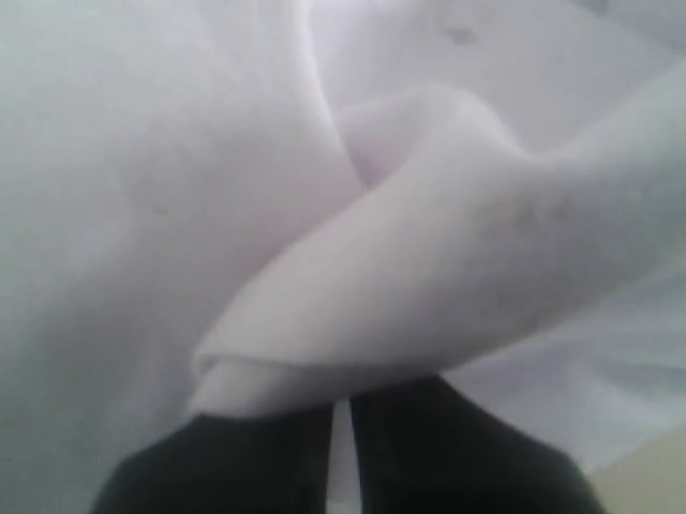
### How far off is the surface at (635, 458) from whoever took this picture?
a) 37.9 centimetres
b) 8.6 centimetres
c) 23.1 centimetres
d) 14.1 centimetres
d

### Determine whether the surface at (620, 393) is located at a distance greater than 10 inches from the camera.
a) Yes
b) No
b

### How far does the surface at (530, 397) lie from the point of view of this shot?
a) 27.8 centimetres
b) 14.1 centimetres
b

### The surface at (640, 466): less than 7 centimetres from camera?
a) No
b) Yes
a

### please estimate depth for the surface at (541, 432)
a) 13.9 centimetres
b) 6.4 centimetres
a

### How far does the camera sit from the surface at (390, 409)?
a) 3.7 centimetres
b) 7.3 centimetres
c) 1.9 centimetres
b

